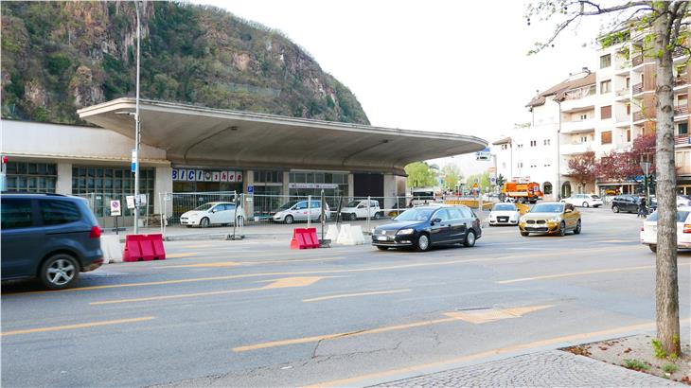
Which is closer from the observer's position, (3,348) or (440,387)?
(440,387)

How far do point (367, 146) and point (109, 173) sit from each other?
18.8m

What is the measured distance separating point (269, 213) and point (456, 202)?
53.4 ft

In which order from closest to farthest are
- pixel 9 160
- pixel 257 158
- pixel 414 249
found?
pixel 414 249 < pixel 9 160 < pixel 257 158

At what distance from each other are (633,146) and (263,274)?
63.1 m

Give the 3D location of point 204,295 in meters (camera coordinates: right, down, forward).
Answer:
(-2.48, 1.80, 10.21)

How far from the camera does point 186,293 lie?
10.4 m

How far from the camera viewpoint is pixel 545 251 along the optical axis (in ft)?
61.7

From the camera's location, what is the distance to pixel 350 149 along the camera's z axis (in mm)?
44875

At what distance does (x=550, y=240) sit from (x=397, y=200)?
898 inches

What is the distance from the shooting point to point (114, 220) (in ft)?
99.4

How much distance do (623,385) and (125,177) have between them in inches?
1384

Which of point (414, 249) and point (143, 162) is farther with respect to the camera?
point (143, 162)

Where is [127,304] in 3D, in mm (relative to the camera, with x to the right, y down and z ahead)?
(-3544, 1791, 9391)

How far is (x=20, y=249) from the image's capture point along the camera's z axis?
10.2 m

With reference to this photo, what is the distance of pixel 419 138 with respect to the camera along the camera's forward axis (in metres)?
43.9

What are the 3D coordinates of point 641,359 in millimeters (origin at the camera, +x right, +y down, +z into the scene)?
(3010, 1681, 5883)

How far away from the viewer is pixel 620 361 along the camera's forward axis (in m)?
5.88

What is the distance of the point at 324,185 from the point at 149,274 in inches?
1324

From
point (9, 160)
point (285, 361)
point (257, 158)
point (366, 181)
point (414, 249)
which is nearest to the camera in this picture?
point (285, 361)

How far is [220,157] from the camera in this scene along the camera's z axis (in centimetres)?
3934

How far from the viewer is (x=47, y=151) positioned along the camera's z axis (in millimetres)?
31953
